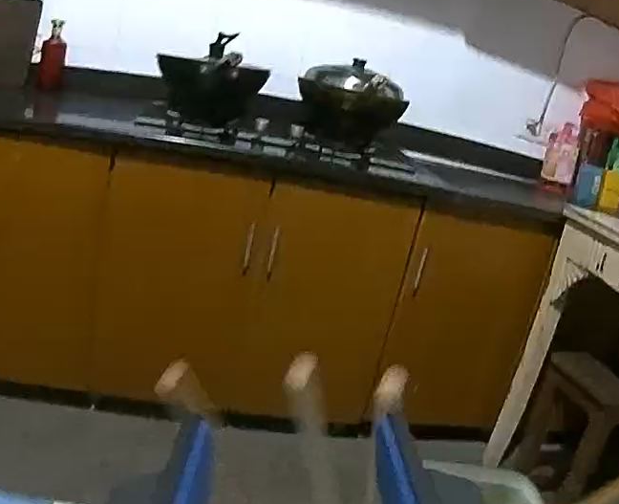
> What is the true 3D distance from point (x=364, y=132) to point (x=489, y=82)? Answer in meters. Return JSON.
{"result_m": 0.64}
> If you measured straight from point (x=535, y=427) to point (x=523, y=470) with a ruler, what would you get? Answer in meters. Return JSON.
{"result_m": 0.13}
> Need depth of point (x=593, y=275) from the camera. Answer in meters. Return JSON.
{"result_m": 1.33}
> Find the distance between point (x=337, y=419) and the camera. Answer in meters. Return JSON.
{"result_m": 1.64}
